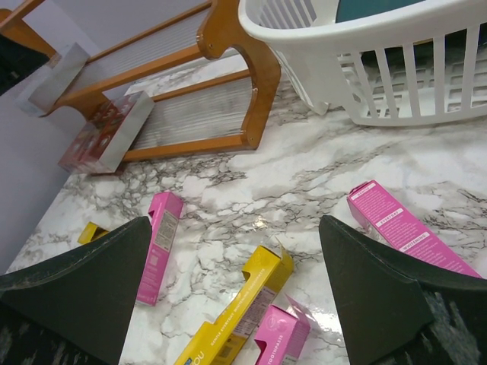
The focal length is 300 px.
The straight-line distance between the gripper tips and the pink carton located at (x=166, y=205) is 0.311 m.
